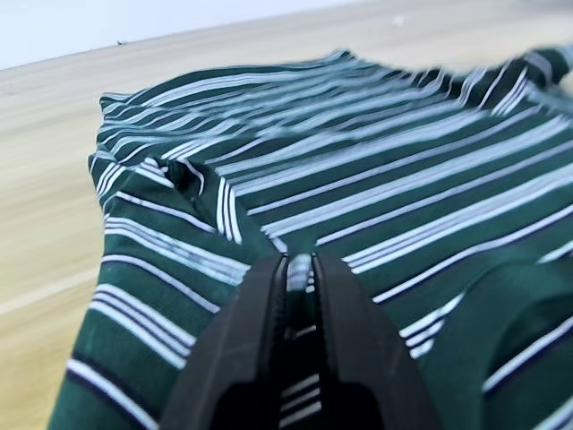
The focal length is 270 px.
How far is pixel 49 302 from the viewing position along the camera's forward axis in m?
0.116

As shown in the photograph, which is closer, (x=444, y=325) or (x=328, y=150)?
(x=444, y=325)

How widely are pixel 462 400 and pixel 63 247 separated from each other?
181 millimetres

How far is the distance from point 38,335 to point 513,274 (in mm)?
181

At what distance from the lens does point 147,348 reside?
0.280ft

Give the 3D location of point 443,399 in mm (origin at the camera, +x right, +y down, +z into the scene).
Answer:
(41, 45, 73)

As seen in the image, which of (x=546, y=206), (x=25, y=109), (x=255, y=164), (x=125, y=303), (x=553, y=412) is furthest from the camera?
(x=25, y=109)

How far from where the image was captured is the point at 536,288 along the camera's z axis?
0.092 m

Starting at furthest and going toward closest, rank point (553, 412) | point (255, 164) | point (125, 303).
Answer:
point (255, 164) → point (125, 303) → point (553, 412)

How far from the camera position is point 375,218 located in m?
0.128

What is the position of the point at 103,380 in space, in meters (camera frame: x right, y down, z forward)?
(-0.054, 0.043, 0.078)

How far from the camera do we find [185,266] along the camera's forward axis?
10.9 cm

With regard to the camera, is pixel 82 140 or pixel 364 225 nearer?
pixel 364 225

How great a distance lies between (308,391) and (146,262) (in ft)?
0.258

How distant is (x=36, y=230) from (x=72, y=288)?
0.060 meters

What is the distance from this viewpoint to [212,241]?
11.9cm

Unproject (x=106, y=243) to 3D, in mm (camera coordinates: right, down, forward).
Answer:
(-83, 5, 122)

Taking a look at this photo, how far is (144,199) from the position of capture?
13.9 cm

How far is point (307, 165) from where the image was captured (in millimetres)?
174

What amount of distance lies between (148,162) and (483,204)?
0.186 metres

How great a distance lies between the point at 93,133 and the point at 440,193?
27.8 cm

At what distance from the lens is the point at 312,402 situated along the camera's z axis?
0.074 metres

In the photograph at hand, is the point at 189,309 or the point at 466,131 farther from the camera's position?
the point at 466,131
